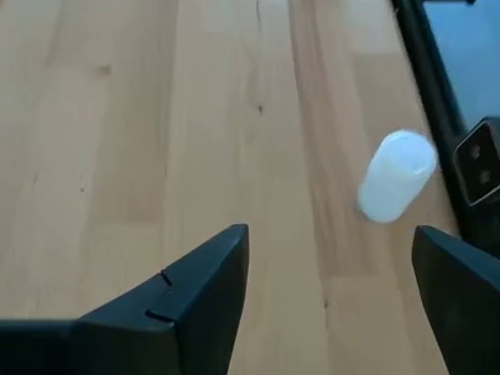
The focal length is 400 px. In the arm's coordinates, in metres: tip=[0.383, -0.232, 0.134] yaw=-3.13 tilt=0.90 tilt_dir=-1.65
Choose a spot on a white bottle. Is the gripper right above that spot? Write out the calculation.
White bottle: at (402, 167)
Spot straight below the gripper: (287, 340)
Gap right in the picture ≈ 0.055 m
Gap up in the picture ≈ 0.076 m
Picture right, in the arm's axes = (cos(yaw), sin(yaw)) = (cos(-3.13), sin(-3.13)) = (-1.000, -0.012)
Picture up, in the arm's axes = (-sin(yaw), cos(yaw)) = (0.012, -1.000)
Move = gap right × picture right + gap up × picture up = 0.055 × (-1.000, -0.012) + 0.076 × (0.012, -1.000) = (-0.054, -0.077) m
Goal = tip + move = (0.383, -0.232) + (-0.054, -0.077) = (0.329, -0.309) m
Length of the move = √((-0.054)² + (-0.077)²) = 0.094 m
Lined up (within 0.02 m)? 0.094 ≥ 0.02, so no
